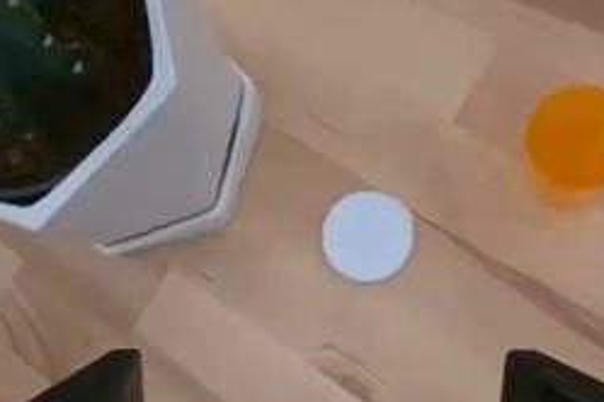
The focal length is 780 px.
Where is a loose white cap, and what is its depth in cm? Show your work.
Position in the image: (365, 240)
Opposite edges: (321, 237), (416, 237)
Size in pixels = 416 − 321 = 95 px
Physical size ≈ 4.7 cm
Distance = focal length × physical size / size in pixels = 780 × 4.7 / 95 = 38.6 cm
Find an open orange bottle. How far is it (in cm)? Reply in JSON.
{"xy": [578, 136], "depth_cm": 30.7}
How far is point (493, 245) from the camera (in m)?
0.375
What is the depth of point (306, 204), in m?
0.404
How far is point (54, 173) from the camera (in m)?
0.305
